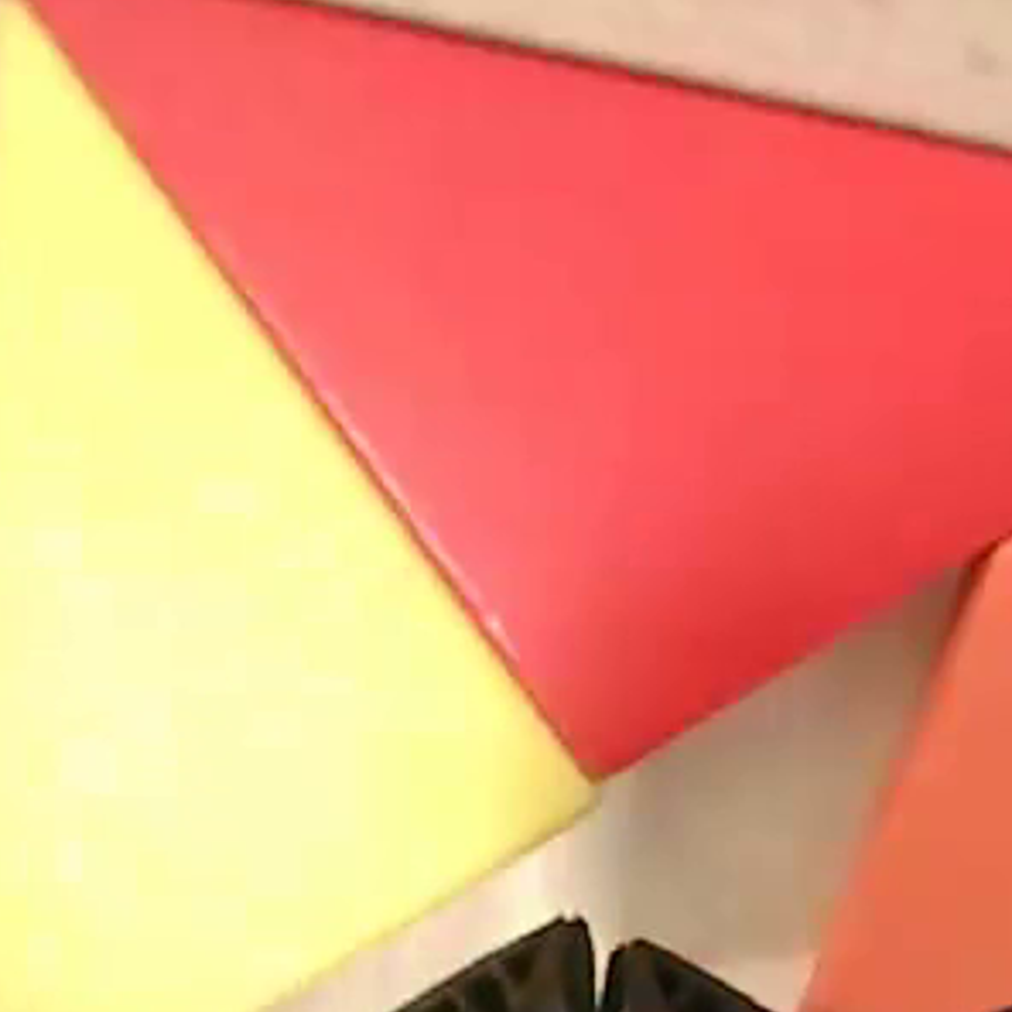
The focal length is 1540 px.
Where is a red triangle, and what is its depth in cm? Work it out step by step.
Position in the image: (695, 364)
Edges: (580, 760), (723, 98)
Span in the image = √((723 − 580)² + (760 − 98)²) = 677 px
Physical span ≈ 4.7 cm
Distance = focal length × physical span ÷ span in the image = 1540 × 4.7 ÷ 677 = 10.7 cm
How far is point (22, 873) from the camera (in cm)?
12.1
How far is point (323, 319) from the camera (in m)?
0.107
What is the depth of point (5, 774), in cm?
11.9
